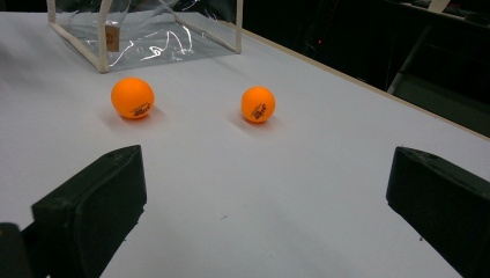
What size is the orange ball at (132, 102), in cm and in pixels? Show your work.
True size ≈ 3.8 cm
Edge pixels: (132, 78), (132, 117)
Apparent size = 117 - 78 = 39 px
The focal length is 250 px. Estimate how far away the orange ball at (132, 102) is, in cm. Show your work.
Distance = focal length · true size / apparent size = 250 · 3.8 / 39 = 24.4 cm
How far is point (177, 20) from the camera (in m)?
0.559
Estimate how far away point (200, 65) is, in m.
0.400
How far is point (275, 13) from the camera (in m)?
1.706
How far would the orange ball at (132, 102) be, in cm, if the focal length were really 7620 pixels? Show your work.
Distance = focal length · true size / apparent size = 7620 · 3.8 / 39 = 742.5 cm
